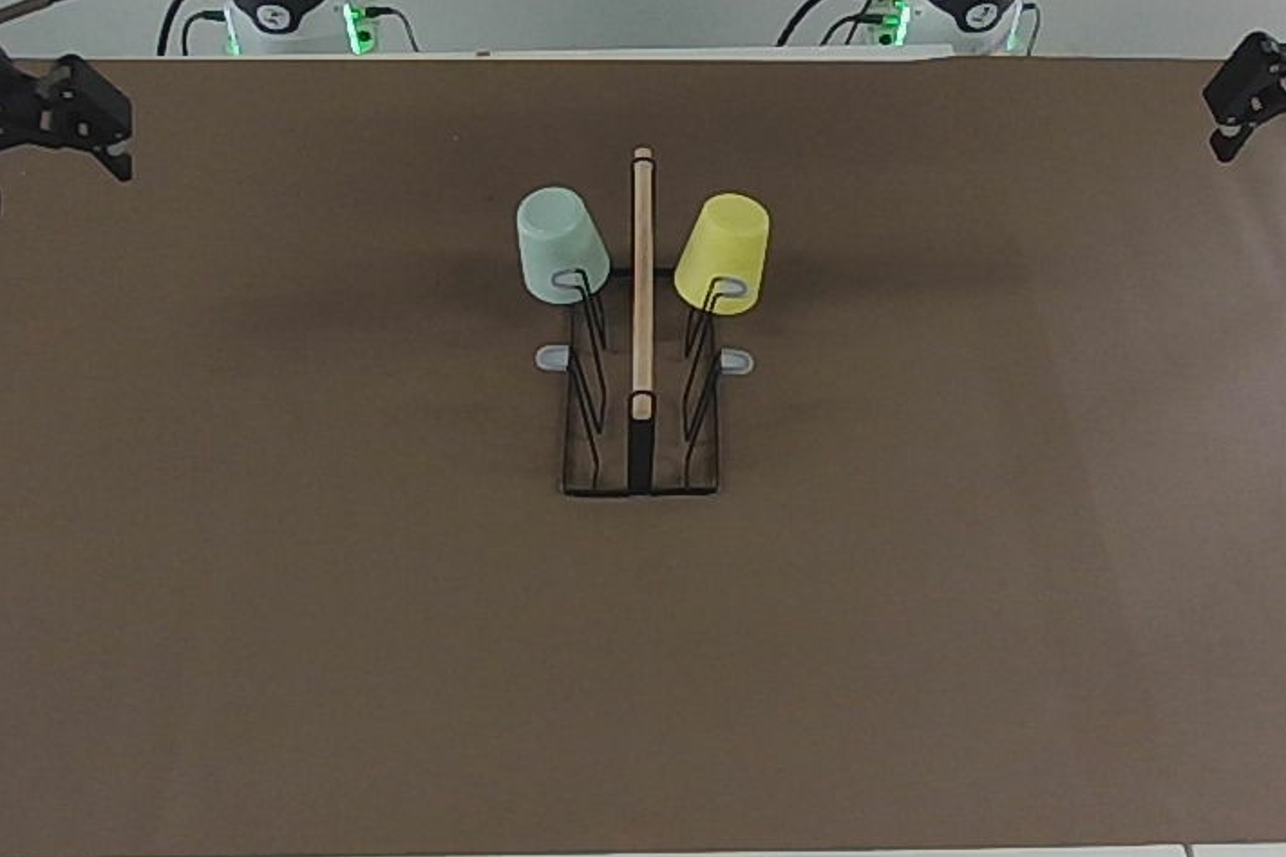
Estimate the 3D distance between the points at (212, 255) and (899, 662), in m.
0.728
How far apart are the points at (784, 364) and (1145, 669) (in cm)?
37.8
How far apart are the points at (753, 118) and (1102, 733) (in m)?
0.670
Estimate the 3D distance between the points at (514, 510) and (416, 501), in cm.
8.3
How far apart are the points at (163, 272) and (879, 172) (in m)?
0.725
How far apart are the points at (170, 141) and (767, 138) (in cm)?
63.0
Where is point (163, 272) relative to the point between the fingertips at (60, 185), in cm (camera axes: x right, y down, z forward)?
-6.5, 5.8, 31.9
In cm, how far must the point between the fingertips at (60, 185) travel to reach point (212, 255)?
33.1
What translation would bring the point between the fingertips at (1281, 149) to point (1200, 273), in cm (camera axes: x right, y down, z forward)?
10.4, 8.7, 31.5
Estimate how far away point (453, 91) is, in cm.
121.8
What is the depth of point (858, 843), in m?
0.789
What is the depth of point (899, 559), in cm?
91.7
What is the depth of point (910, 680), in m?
0.859
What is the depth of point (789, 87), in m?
1.233
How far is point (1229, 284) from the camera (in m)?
1.081
